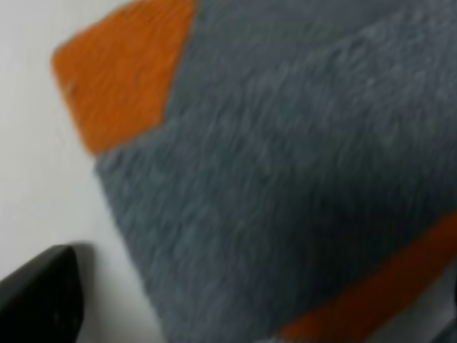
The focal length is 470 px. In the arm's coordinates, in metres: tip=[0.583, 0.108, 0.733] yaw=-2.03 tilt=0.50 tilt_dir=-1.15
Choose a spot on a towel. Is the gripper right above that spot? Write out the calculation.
Towel: at (308, 173)
Going straight down, the gripper lands at: (263, 274)
Offset right in the picture ≈ 0.007 m
Offset up in the picture ≈ 0.027 m
Picture right, in the arm's axes = (cos(yaw), sin(yaw)) = (cos(-2.03), sin(-2.03)) = (-0.443, -0.896)
Picture up, in the arm's axes = (-sin(yaw), cos(yaw)) = (0.896, -0.443)
Move = offset right * picture right + offset up * picture up = 0.007 * (-0.443, -0.896) + 0.027 * (0.896, -0.443) = (0.021, -0.018) m
Target = tip + move = (0.583, 0.108) + (0.021, -0.018) = (0.604, 0.090) m
Length of the move = sqrt(0.021^2 + (-0.018)^2) = 0.028 m
Lined up (within 0.02 m)? 0.028 >= 0.02, so no
